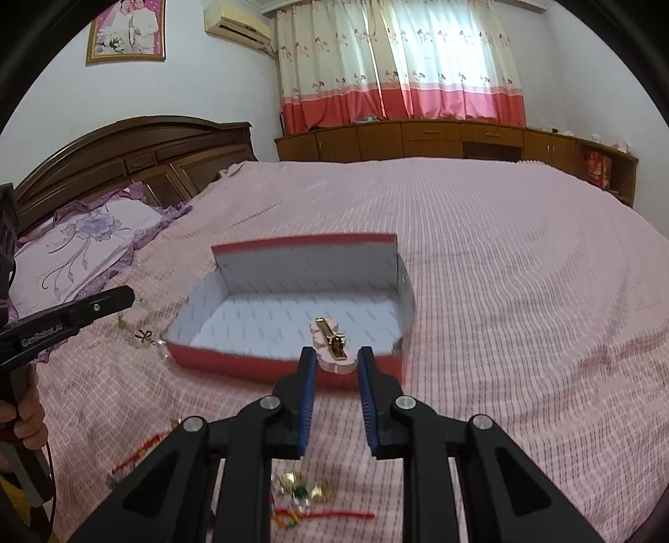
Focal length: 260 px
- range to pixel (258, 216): 717 mm
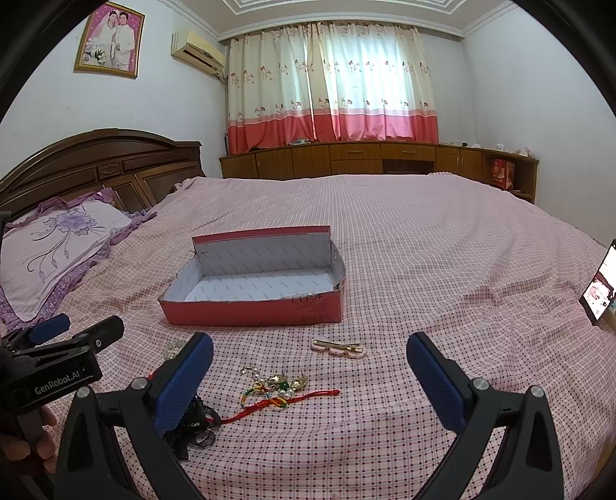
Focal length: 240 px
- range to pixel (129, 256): 556 mm
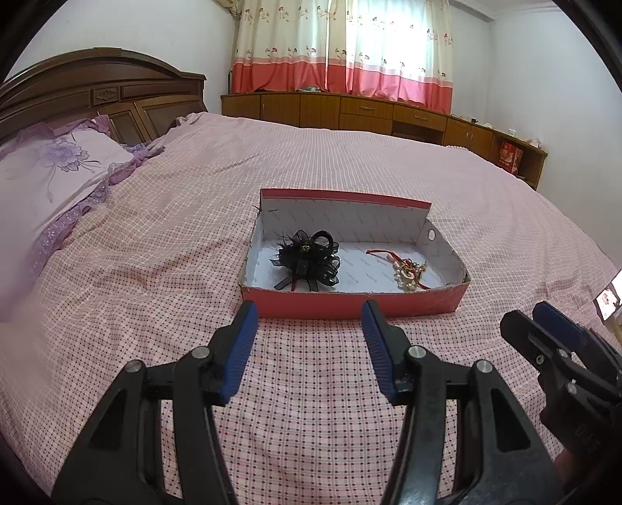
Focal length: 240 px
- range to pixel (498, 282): 299 mm
